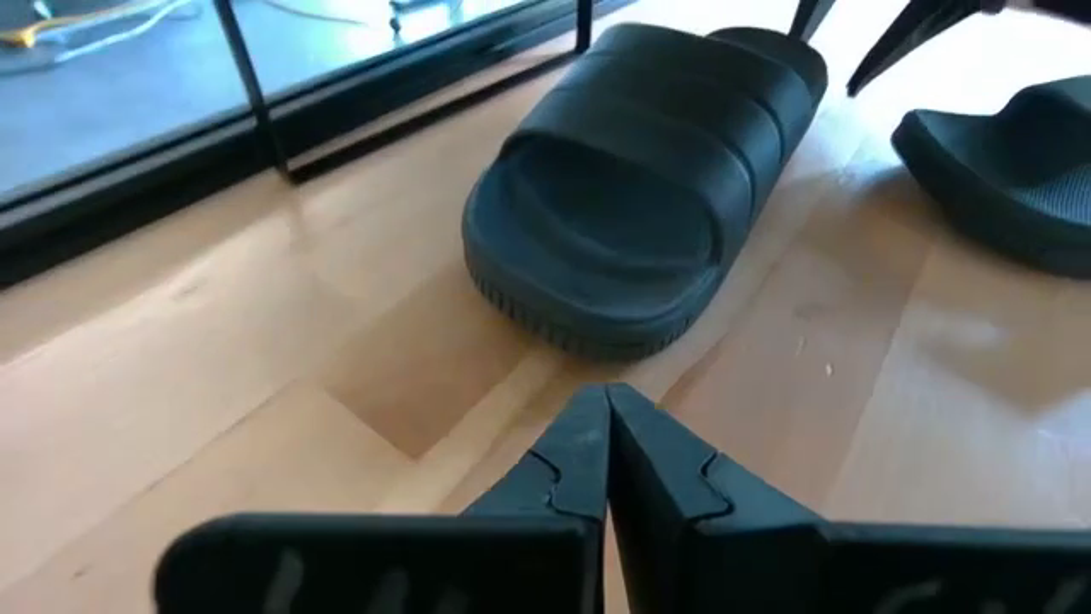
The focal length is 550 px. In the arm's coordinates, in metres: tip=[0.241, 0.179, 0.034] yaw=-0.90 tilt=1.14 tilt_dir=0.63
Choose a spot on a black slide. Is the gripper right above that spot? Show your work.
Black slide: at (623, 188)
Going straight down, the gripper lands at: (573, 522)
Offset right in the image ≈ 0.015 m
Offset up in the image ≈ 0.094 m
Image right, in the arm's axes = (cos(yaw), sin(yaw)) = (cos(-0.90), sin(-0.90)) = (0.622, -0.783)
Image up, in the arm's axes = (-sin(yaw), cos(yaw)) = (0.783, 0.622)
Move = offset right · image right + offset up · image up = 0.015 · (0.622, -0.783) + 0.094 · (0.783, 0.622) = (0.083, 0.047) m
New position = tip + move = (0.241, 0.179) + (0.083, 0.047) = (0.324, 0.226) m
Distance to move = √(0.083² + 0.047²) = 0.095 m
Lined up (within 0.02 m)? 0.095 ≥ 0.02, so no
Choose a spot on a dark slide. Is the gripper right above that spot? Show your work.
Dark slide: at (1001, 164)
Going straight down, the gripper lands at: (573, 522)
Offset right in the image ≈ 0.196 m
Offset up in the image ≈ 0.157 m
Image right, in the arm's axes = (cos(yaw), sin(yaw)) = (cos(-0.90), sin(-0.90)) = (0.622, -0.783)
Image up, in the arm's axes = (-sin(yaw), cos(yaw)) = (0.783, 0.622)
Move = offset right · image right + offset up · image up = 0.196 · (0.622, -0.783) + 0.157 · (0.783, 0.622) = (0.245, -0.056) m
New position = tip + move = (0.241, 0.179) + (0.245, -0.056) = (0.486, 0.123) m
Distance to move = √(0.245² + (-0.056)²) = 0.251 m
Lined up (within 0.02 m)? 0.251 ≥ 0.02, so no
